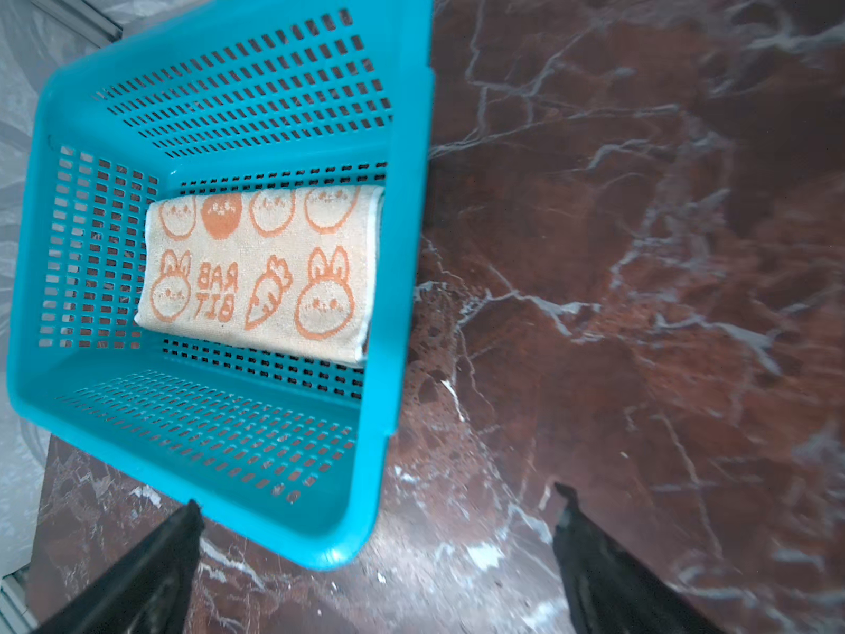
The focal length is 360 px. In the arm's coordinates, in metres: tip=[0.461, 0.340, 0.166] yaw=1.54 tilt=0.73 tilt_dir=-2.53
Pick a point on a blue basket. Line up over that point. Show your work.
Blue basket: at (405, 220)
Going straight down, the gripper lands at: (481, 423)
Gap right in the picture ≈ -0.007 m
Gap up in the picture ≈ 0.093 m
Picture right, in the arm's axes = (cos(yaw), sin(yaw)) = (cos(1.54), sin(1.54)) = (0.031, 1.000)
Picture up, in the arm's axes = (-sin(yaw), cos(yaw)) = (-1.000, 0.031)
Move = gap right · picture right + gap up · picture up = -0.007 · (0.031, 1.000) + 0.093 · (-1.000, 0.031) = (-0.093, -0.004) m
Goal = tip + move = (0.461, 0.340) + (-0.093, -0.004) = (0.368, 0.336) m
Length of the move = √((-0.093)² + (-0.004)²) = 0.093 m
Lined up before the move (within 0.02 m)? 0.093 ≥ 0.02, so no
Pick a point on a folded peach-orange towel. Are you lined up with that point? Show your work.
Folded peach-orange towel: at (256, 268)
Going straight down, the gripper lands at: (481, 423)
Gap right in the picture ≈ -0.174 m
Gap up in the picture ≈ 0.111 m
Picture right, in the arm's axes = (cos(yaw), sin(yaw)) = (cos(1.54), sin(1.54)) = (0.031, 1.000)
Picture up, in the arm's axes = (-sin(yaw), cos(yaw)) = (-1.000, 0.031)
Move = gap right · picture right + gap up · picture up = -0.174 · (0.031, 1.000) + 0.111 · (-1.000, 0.031) = (-0.116, -0.171) m
Goal = tip + move = (0.461, 0.340) + (-0.116, -0.171) = (0.345, 0.169) m
Length of the move = √((-0.116)² + (-0.171)²) = 0.207 m
Lined up (within 0.02 m)? 0.207 ≥ 0.02, so no
